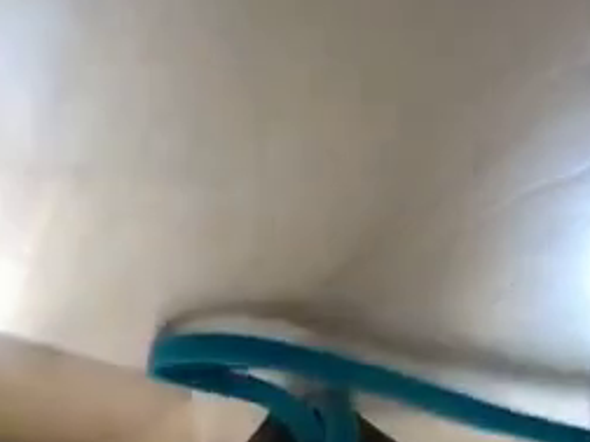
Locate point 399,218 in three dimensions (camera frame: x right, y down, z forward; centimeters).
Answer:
(0.8, 0.0, 6.0)

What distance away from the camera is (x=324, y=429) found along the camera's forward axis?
0.087 m

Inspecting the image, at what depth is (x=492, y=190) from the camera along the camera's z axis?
57 mm

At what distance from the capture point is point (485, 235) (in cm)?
6.1

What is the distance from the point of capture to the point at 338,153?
0.055m

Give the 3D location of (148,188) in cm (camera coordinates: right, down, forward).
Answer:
(-1.2, -0.3, 6.0)

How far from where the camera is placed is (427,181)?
0.185ft

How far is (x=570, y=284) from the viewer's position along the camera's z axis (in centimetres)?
6.5

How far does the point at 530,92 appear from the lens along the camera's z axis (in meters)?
0.049

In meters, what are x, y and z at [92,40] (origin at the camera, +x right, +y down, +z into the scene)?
(-0.013, -0.011, 0.048)

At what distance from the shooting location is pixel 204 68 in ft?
0.163

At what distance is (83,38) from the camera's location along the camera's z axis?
1.91 inches
